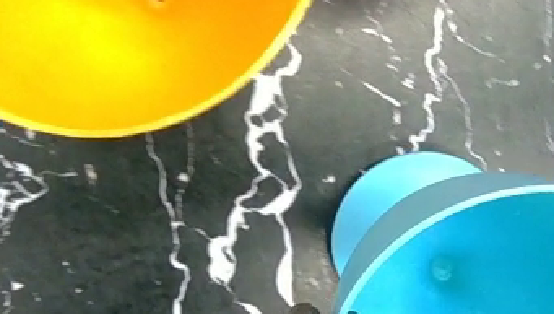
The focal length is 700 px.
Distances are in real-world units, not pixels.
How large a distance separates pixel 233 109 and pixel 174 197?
0.044 meters

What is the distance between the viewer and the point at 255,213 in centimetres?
29.9

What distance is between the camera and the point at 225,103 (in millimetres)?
295

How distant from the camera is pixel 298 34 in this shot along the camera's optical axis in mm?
294

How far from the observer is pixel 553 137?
0.988ft

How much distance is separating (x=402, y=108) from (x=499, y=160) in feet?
0.162

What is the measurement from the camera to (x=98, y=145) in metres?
0.294

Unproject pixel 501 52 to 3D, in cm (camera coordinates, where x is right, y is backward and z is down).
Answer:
(9.5, -29.8, -4.4)

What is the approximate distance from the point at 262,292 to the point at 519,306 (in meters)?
0.140

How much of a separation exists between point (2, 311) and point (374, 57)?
188mm

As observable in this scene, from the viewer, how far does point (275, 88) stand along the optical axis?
295mm

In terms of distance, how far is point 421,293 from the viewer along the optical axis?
0.661 ft

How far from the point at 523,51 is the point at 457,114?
0.128ft

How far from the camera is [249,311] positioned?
303 millimetres

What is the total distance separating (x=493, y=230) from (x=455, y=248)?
16 mm

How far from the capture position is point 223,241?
299 millimetres

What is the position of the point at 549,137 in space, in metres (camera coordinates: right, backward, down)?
(0.120, -0.301, -0.009)

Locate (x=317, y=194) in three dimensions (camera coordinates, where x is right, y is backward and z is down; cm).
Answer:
(1.8, -29.9, 1.6)
